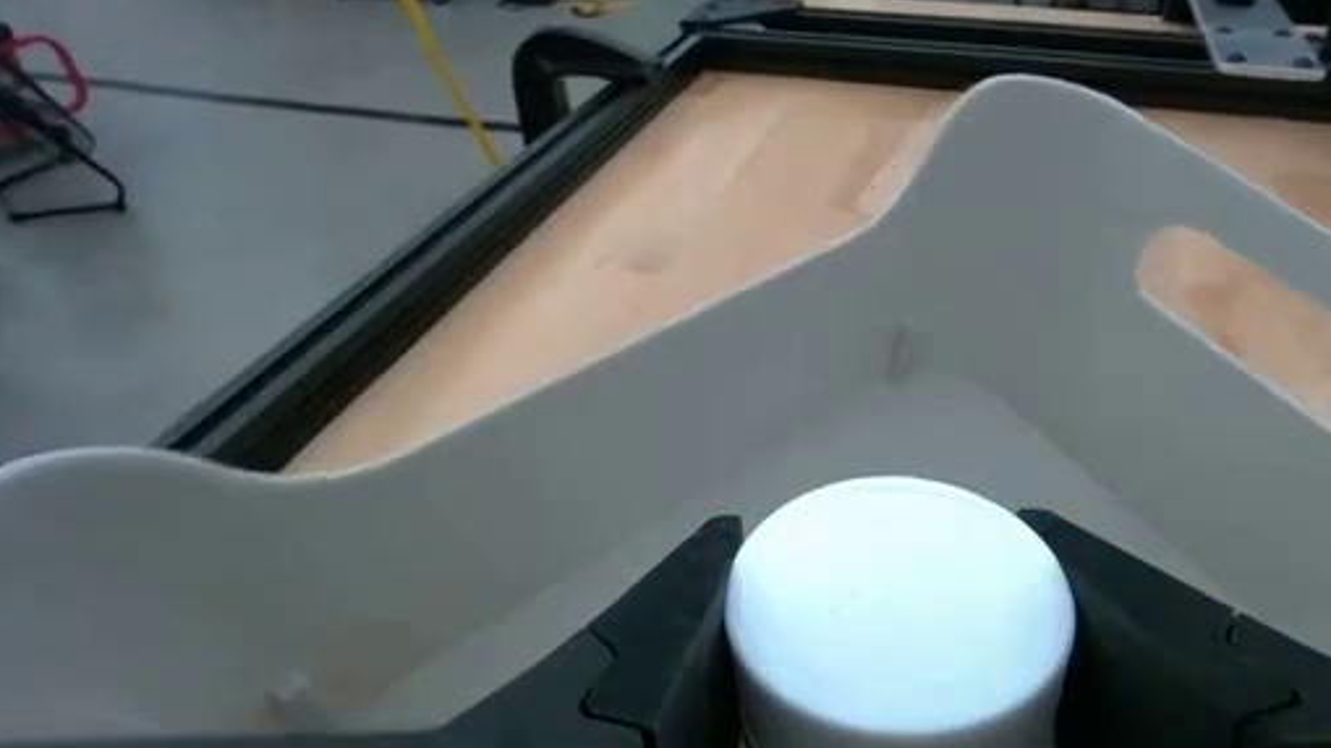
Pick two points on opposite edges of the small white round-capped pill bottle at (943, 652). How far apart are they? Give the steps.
Physical size ≈ 3.2 cm
Edges: (733, 652), (1070, 652)
Apparent size = 1070 - 733 = 337 px
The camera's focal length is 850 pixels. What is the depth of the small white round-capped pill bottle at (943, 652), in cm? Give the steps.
Depth = focal length × physical size / apparent size = 850 × 3.2 / 337 = 8.1 cm
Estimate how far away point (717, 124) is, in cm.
43.2
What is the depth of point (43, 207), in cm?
227.2
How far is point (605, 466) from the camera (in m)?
0.198
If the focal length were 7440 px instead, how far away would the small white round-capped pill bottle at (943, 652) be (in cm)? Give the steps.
Depth = focal length × physical size / apparent size = 7440 × 3.2 / 337 = 70.6 cm
